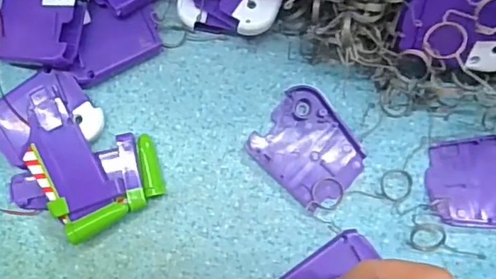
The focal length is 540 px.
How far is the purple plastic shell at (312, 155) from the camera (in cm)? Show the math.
Edge pixels: (273, 111), (352, 183)
True size ≈ 6.3 cm
Size in the image = √((352 - 273)² + (183 - 111)²) = 107 px
Distance = focal length × true size / size in the image = 540 × 6.3 / 107 = 31.8 cm
